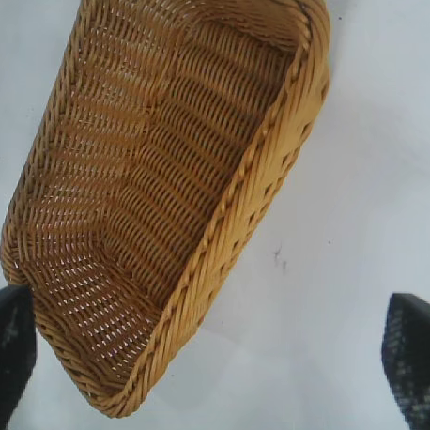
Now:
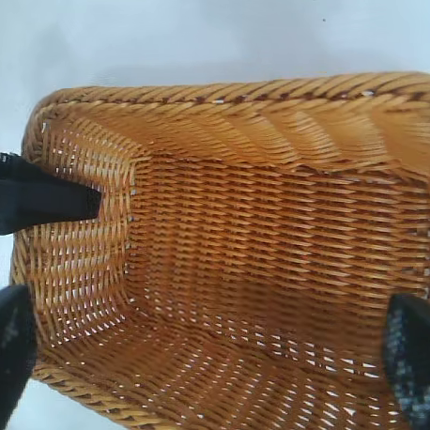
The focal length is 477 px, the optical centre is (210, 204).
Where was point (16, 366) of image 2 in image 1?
on the gripper
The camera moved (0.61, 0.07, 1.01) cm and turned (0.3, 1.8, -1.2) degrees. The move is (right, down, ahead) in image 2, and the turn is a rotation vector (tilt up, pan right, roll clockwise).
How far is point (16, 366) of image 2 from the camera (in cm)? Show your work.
In image 1: it moves with the camera, so can't triangulate
Depth by eye ≈ 11.0 cm
